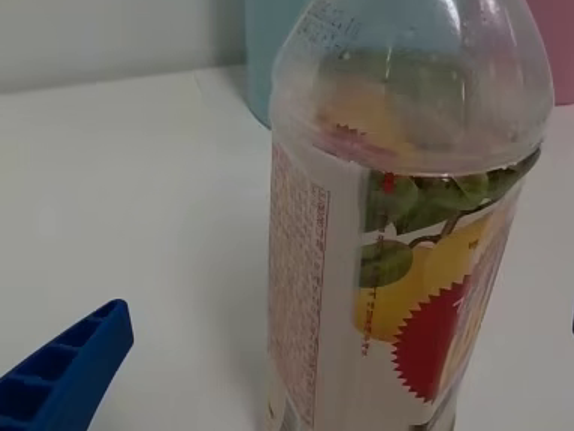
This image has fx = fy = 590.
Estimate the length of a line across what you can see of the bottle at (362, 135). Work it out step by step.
Real size ≈ 5.9 cm
Edge pixels: (271, 110), (520, 180)
Apparent size = √((520 − 271)² + (180 − 110)²) = 259 px
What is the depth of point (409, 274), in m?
0.137
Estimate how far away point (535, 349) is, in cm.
26.2
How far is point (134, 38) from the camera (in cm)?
43.8
